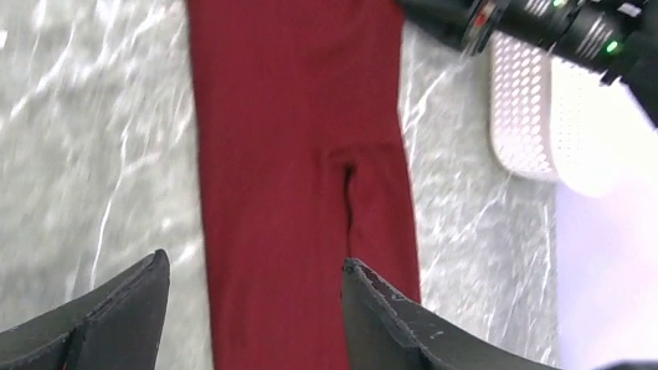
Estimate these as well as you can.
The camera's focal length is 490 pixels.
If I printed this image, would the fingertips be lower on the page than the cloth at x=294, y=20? Yes
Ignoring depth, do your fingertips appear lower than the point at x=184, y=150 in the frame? Yes
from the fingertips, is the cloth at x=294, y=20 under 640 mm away Yes
